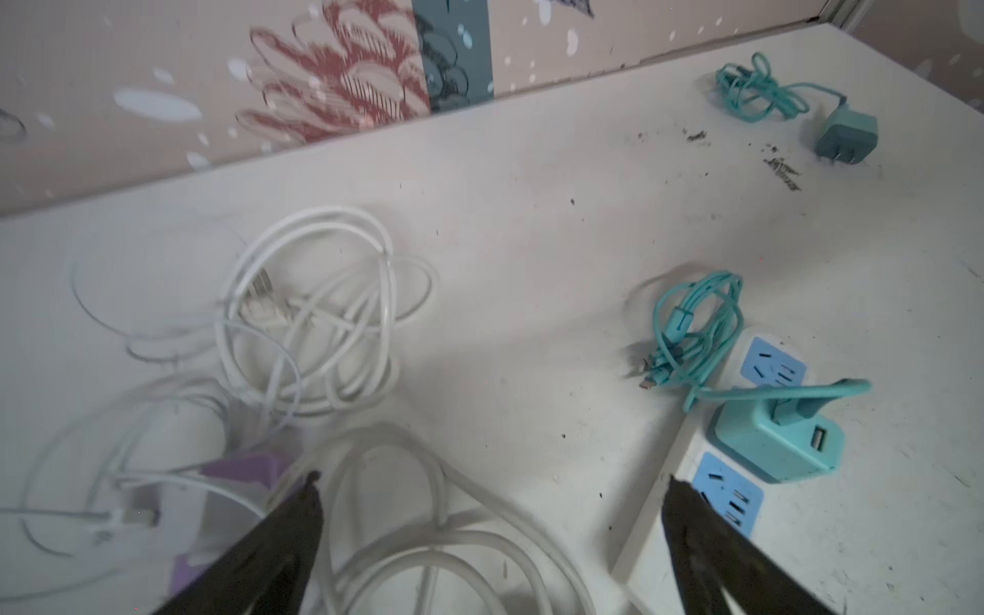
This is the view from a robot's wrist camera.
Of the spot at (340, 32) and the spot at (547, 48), the spot at (340, 32) is higher.
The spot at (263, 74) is 2.1 inches above the table.
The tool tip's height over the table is 5.7 inches.
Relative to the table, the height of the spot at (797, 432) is 2.9 inches.
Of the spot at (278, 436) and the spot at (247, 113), the spot at (247, 113) is higher.
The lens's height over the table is 9.9 inches.
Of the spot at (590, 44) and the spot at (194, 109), the spot at (194, 109) is higher.
